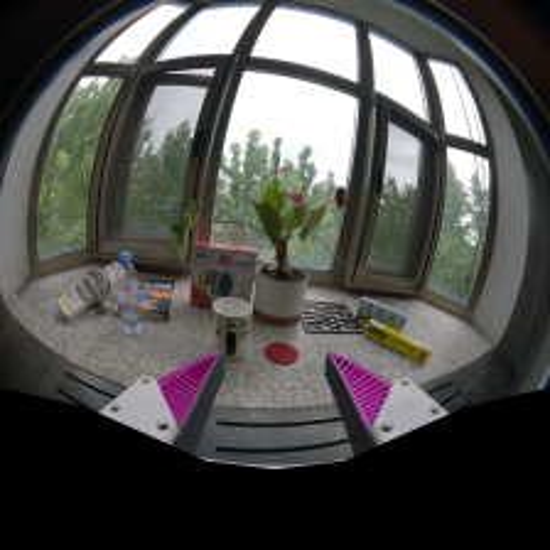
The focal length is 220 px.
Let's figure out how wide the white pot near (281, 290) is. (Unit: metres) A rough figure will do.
Around 0.14 metres across.
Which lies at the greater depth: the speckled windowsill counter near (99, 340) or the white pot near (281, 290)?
The white pot is more distant.
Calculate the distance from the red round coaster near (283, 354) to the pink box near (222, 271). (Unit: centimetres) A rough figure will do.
It's about 32 centimetres.
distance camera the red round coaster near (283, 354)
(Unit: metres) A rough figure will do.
It's roughly 0.53 metres from the lens.
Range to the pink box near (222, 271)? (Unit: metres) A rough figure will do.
I'd say 0.67 metres.
